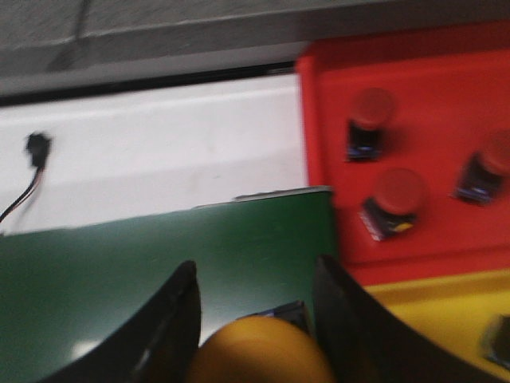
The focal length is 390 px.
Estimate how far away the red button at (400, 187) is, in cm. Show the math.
Actual size ~ 3.6 cm
Edge pixels: (394, 214), (405, 169)
Size in pixels = sqrt((405 - 394)**2 + (214 - 169)**2) = 46 px
Depth = focal length * actual size / size in pixels = 390 * 3.6 / 46 = 30.5 cm
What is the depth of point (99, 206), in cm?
40.6
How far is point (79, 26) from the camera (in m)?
0.377
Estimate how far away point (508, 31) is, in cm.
38.9
